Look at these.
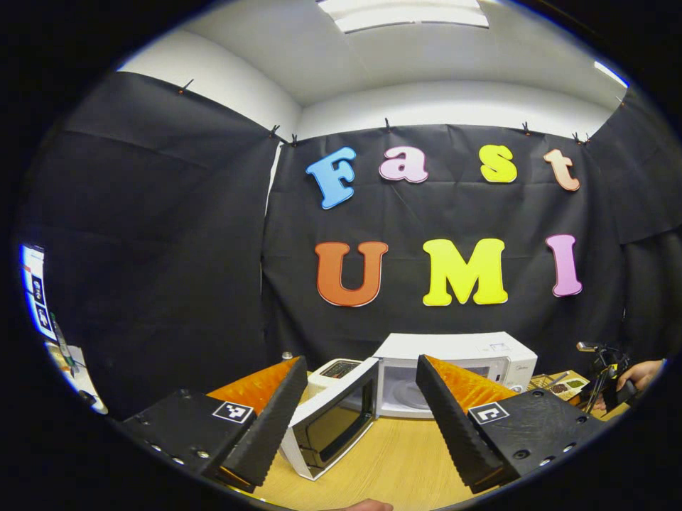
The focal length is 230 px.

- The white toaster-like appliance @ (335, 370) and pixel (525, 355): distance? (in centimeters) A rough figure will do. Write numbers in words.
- forty-nine centimetres
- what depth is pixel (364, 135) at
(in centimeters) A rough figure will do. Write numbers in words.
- one hundred seven centimetres
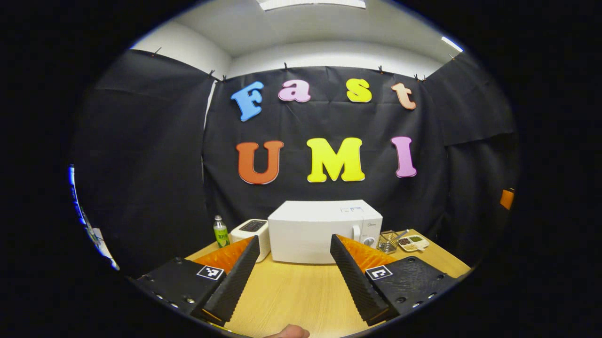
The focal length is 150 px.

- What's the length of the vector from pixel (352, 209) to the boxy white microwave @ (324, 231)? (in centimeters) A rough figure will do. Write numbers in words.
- seventeen centimetres
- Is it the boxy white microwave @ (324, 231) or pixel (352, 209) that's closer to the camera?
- the boxy white microwave @ (324, 231)
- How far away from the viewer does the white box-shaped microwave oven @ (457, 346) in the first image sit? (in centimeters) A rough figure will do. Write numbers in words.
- fifty centimetres
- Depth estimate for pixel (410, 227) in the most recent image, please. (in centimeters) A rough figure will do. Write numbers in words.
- seventy-nine centimetres
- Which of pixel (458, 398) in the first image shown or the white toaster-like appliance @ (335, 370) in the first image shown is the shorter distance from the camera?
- pixel (458, 398) in the first image shown
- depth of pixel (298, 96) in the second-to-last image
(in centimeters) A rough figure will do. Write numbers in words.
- one hundred seventy-three centimetres
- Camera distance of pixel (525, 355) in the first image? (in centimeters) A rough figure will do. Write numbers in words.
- thirty-three centimetres
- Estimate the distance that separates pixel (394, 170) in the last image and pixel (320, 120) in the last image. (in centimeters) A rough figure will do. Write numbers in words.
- sixty centimetres
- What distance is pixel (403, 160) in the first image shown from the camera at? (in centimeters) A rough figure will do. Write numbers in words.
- ninety-seven centimetres
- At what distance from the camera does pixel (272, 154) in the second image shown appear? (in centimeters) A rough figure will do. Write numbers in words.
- ninety-two centimetres
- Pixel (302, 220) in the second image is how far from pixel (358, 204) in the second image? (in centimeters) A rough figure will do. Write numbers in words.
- thirty centimetres
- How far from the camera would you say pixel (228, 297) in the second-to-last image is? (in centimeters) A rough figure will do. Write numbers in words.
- eighty-eight centimetres
